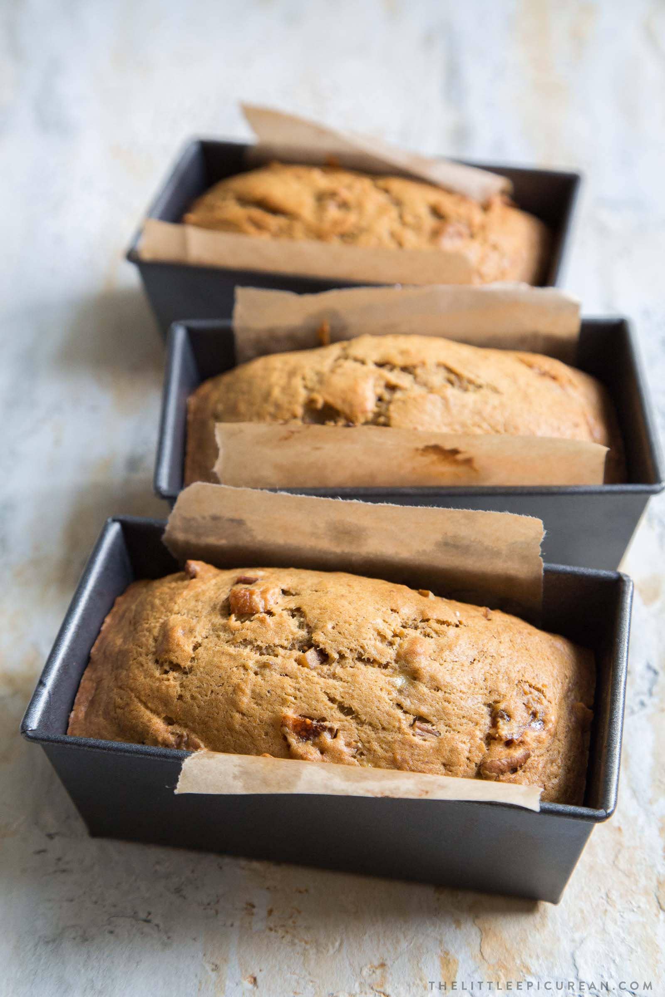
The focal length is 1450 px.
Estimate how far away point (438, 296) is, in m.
0.489
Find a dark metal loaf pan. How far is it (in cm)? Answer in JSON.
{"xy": [330, 821], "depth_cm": 38.3}
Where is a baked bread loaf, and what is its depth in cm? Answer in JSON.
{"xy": [339, 677], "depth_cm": 38.6}
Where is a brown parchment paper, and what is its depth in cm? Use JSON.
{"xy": [397, 459], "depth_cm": 45.2}
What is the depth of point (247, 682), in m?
0.386
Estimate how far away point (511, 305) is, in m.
0.489
